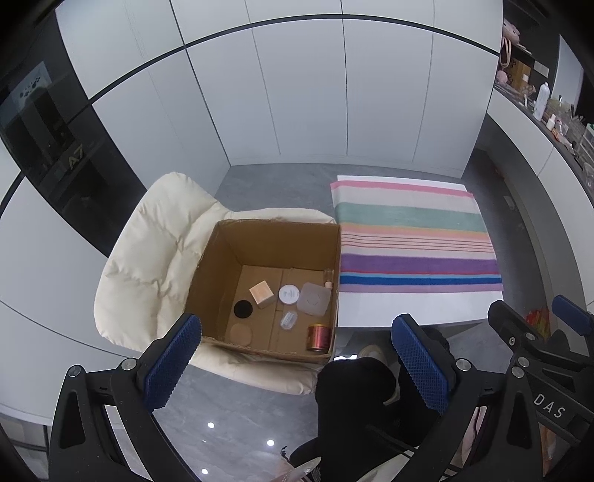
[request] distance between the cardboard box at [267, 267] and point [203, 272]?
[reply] 23.5 cm.
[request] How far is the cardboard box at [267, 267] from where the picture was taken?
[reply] 68.7 cm.
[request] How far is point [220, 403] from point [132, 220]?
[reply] 85.2 cm.
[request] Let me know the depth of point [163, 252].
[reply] 55.0 cm.
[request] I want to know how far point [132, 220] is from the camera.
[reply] 48.4 cm.
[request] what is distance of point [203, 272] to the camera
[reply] 48.6 cm.
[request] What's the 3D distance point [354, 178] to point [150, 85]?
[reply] 106.2 cm.
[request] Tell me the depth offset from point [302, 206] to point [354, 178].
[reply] -56.4 cm.
